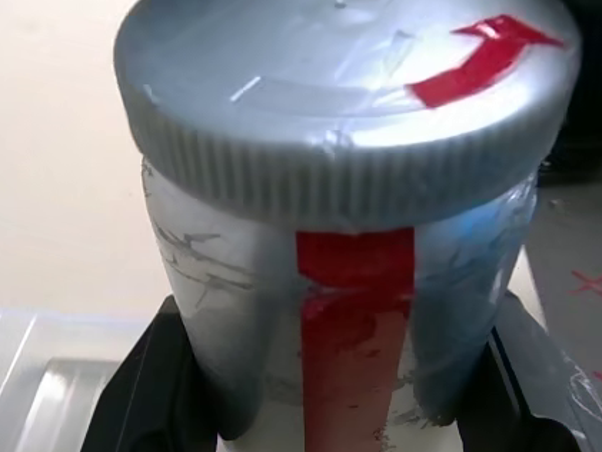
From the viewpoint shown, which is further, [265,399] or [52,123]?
[52,123]

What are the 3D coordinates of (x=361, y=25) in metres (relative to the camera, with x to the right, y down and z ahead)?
(0.007, -0.023, 0.066)

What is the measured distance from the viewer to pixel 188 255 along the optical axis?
72mm

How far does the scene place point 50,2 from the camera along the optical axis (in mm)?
576

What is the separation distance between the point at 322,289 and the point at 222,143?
0.02m

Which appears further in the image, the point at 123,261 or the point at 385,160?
the point at 123,261

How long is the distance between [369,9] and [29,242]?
30.5 centimetres

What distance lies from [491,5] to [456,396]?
0.197ft

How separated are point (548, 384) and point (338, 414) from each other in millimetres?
32

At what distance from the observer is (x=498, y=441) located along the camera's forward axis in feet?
0.28

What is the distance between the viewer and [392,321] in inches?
2.77

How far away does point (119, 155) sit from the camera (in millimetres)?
392

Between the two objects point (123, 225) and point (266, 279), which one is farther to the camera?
point (123, 225)

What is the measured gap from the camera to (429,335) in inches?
2.95

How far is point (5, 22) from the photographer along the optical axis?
535 millimetres

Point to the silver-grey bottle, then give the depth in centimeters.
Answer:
[332, 283], 6.6 centimeters

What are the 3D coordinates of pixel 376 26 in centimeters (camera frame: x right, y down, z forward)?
(0.8, -2.2, 6.6)

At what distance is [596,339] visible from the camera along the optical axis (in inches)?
44.48
